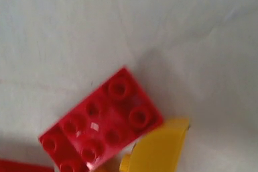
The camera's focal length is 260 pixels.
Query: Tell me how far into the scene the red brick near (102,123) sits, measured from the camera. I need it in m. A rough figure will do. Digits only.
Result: 0.13
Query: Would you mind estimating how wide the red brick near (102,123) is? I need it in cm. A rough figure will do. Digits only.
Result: 3
